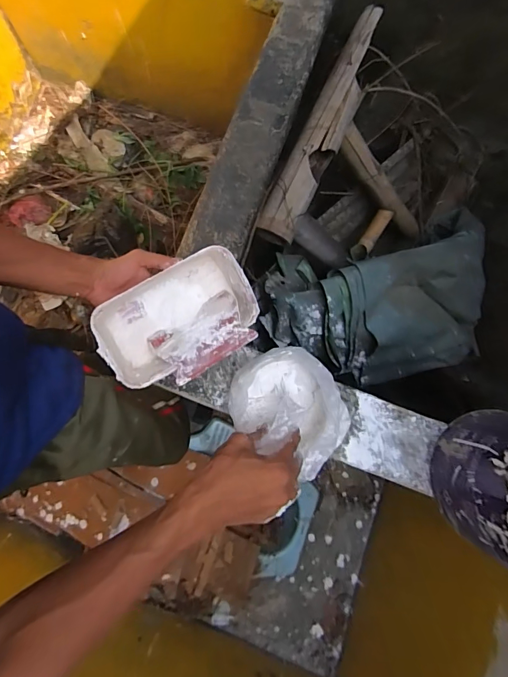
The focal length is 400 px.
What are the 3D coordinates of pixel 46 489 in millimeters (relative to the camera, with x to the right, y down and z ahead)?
(-660, 457, 1249)

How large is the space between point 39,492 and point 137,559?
42.85 inches

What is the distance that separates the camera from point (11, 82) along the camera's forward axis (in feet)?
3.911

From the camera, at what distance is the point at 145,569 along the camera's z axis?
14.80 inches

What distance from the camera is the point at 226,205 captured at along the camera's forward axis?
1.933 feet

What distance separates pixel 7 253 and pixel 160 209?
39.69 inches

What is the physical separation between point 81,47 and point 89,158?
13.82 inches

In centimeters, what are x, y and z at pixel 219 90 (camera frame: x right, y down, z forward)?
(-11.4, -80.5, 117.2)

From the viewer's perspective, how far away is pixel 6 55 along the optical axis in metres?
1.118

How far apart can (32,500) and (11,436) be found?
984mm

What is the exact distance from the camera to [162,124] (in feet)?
4.432

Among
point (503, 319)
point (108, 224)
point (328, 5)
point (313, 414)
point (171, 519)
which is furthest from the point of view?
point (108, 224)

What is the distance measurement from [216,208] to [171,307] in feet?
0.585

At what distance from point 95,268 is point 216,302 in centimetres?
16.4

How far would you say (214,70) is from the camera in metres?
1.091

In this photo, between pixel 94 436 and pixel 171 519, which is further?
pixel 94 436

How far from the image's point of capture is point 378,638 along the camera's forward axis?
1281mm

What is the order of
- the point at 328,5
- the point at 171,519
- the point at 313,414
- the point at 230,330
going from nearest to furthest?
1. the point at 171,519
2. the point at 230,330
3. the point at 313,414
4. the point at 328,5

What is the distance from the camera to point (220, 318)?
0.503 metres

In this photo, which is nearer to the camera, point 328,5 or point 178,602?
point 328,5

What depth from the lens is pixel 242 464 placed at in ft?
1.383

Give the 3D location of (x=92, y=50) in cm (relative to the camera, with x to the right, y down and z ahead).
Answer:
(-52.4, -93.8, 110.4)

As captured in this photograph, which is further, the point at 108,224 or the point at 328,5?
the point at 108,224
